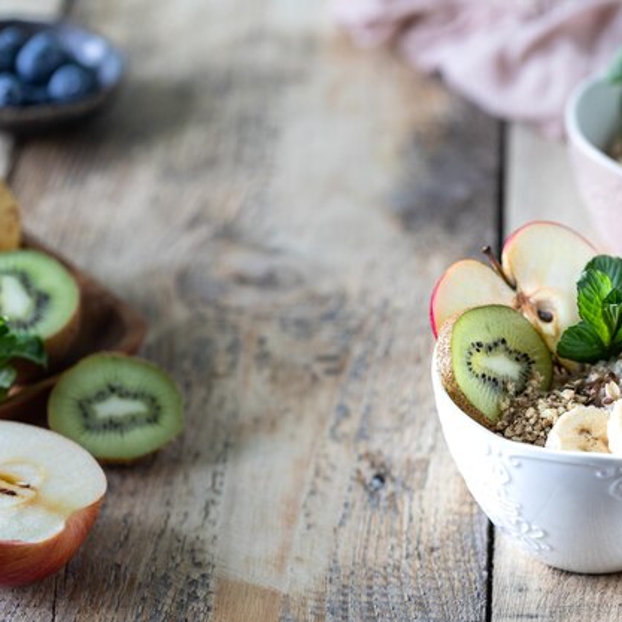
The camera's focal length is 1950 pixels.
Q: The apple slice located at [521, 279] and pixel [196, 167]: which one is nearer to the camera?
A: the apple slice located at [521, 279]
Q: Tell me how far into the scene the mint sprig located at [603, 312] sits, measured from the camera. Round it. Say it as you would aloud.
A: twenty-eight inches
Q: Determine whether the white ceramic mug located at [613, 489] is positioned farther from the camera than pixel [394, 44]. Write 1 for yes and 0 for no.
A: 0
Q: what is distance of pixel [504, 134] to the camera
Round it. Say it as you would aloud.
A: forty-one inches
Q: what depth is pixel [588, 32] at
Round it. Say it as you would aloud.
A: forty-three inches
